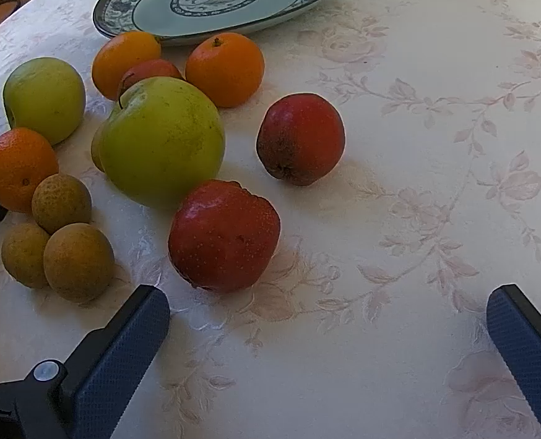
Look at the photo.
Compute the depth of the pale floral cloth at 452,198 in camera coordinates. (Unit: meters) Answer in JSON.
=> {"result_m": 0.131}
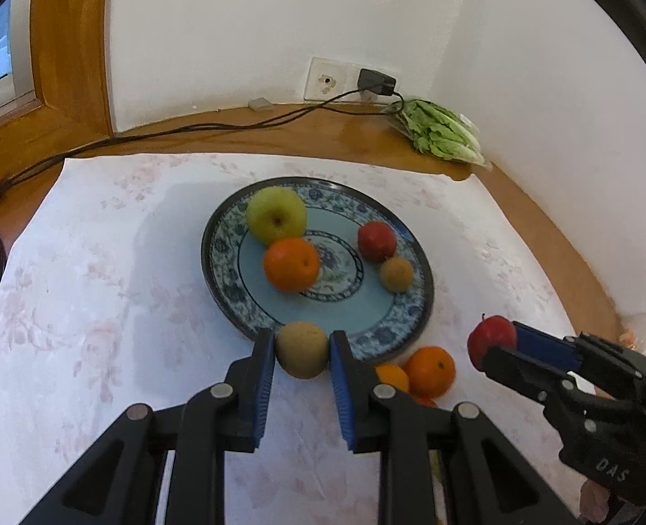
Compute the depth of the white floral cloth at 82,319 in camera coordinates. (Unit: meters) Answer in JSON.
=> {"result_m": 0.130}
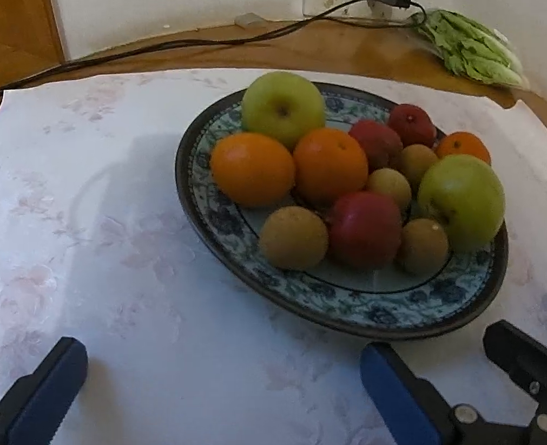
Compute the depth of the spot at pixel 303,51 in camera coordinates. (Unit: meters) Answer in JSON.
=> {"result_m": 0.331}
